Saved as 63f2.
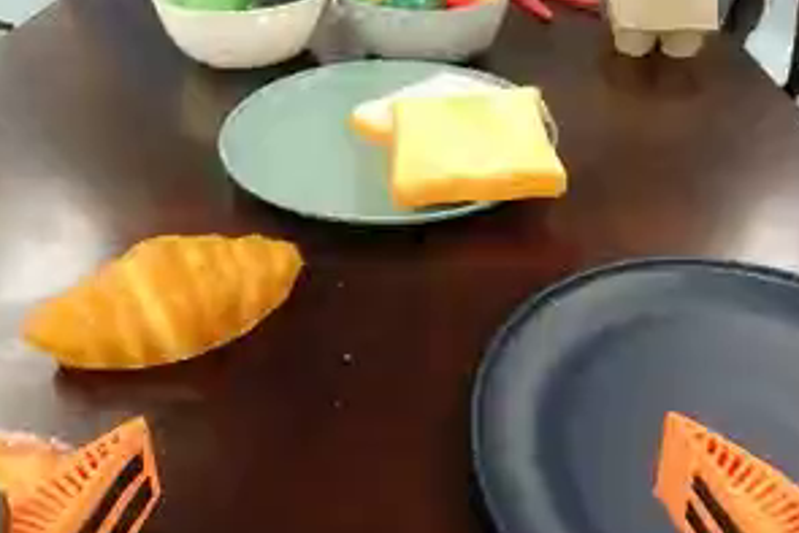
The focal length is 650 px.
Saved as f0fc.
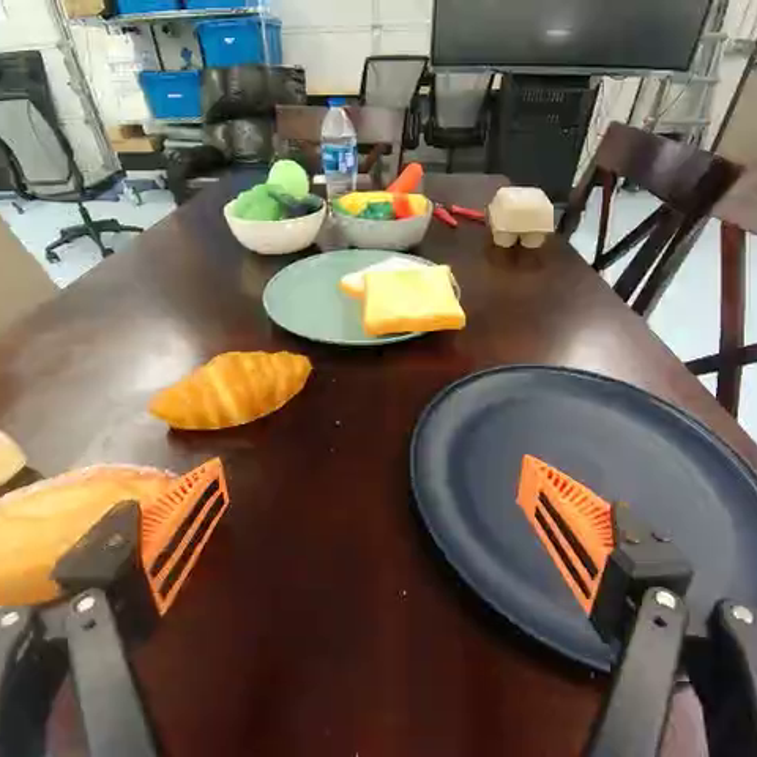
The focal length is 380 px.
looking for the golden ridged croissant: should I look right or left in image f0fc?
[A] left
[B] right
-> A
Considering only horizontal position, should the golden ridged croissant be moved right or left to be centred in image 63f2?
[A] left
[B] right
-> B
